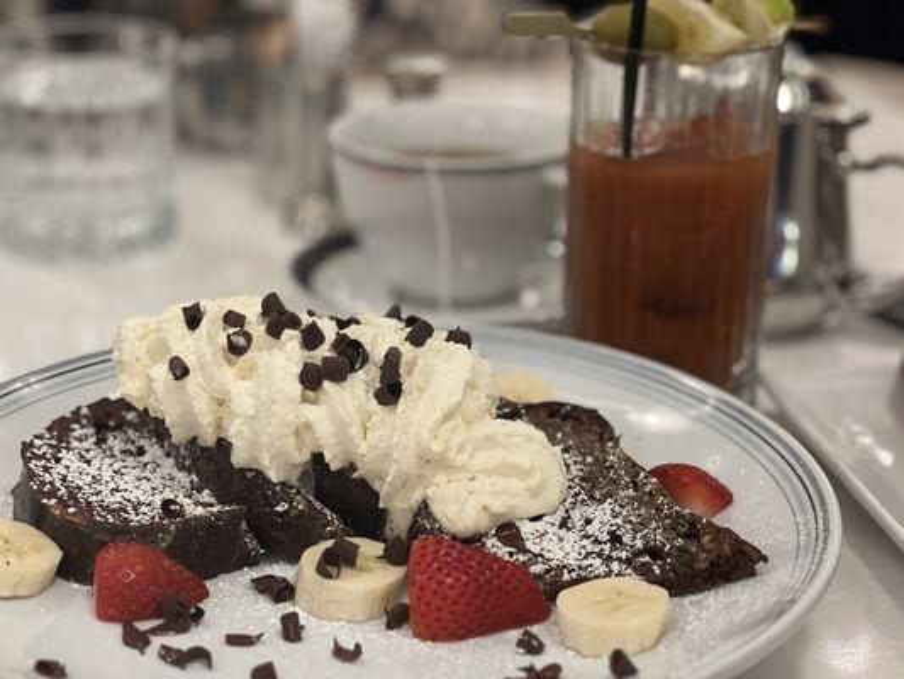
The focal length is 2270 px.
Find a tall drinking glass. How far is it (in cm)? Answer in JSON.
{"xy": [674, 206], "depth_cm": 77.3}
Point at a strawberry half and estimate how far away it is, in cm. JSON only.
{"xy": [468, 591], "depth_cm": 61.8}
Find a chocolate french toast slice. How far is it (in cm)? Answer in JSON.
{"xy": [589, 515], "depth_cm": 66.2}
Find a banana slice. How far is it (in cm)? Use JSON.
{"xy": [611, 615], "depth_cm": 61.4}
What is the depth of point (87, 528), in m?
0.65
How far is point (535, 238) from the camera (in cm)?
91.8
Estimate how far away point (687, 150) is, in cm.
76.9
